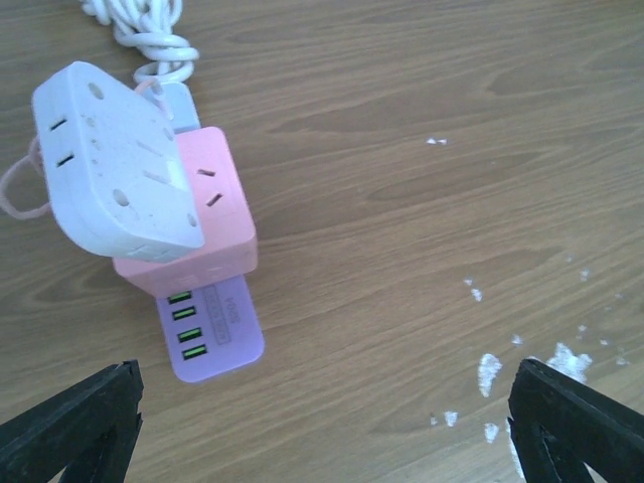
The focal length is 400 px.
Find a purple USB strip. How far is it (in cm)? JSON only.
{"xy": [211, 324], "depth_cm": 21.3}
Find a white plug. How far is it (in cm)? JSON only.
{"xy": [122, 200], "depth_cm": 12.0}
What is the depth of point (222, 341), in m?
0.211
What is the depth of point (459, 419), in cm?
24.5
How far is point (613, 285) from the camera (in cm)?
29.2
